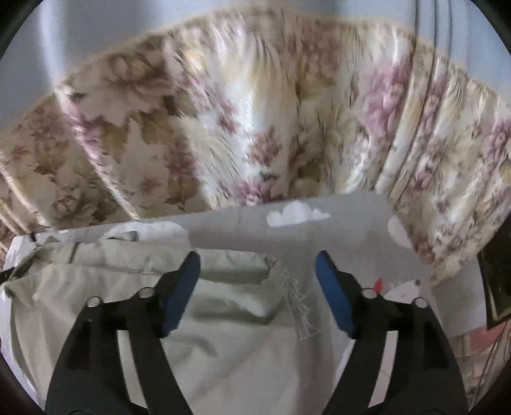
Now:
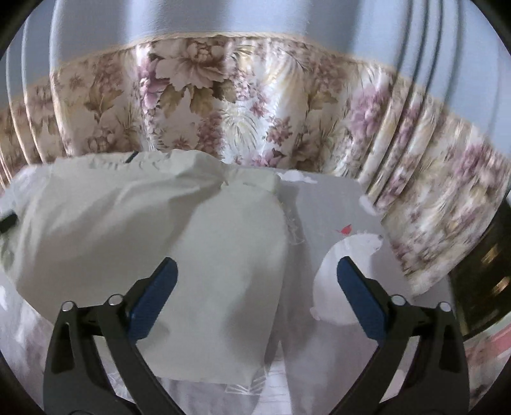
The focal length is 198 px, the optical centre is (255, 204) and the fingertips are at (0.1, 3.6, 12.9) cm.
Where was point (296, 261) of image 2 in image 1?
[311, 361]
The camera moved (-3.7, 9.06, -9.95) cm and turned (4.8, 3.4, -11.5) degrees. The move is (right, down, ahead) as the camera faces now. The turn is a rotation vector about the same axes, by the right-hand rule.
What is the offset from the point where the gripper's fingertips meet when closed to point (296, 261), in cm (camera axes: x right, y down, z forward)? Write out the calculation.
Same point in image 1: (311, 361)
Lens distortion: too large to triangulate
Estimated depth ≈ 22.4 cm
Right of the camera ≈ 4.9 cm
Down from the camera ≈ 6.8 cm
From the fingertips = (right, down, depth) − fingertips = (4.9, 6.8, 22.4) − (0.1, 3.6, 12.9) = (4.8, 3.2, 9.5) cm
Between the fingers? no
